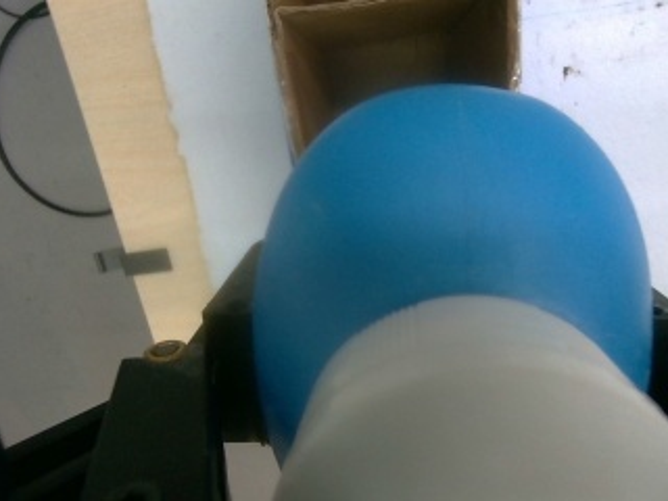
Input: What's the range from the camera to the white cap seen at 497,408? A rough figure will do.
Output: Close to 53 mm.
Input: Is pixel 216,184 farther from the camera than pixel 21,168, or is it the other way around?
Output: That's pixel 21,168.
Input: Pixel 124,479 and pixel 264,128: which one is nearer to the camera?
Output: The nearer one is pixel 124,479.
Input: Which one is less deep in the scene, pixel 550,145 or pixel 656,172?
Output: Pixel 550,145, it seems.
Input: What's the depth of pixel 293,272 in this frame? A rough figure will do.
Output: I'd estimate 85 mm.
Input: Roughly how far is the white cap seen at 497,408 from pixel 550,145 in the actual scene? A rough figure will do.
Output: The distance is about 53 mm.
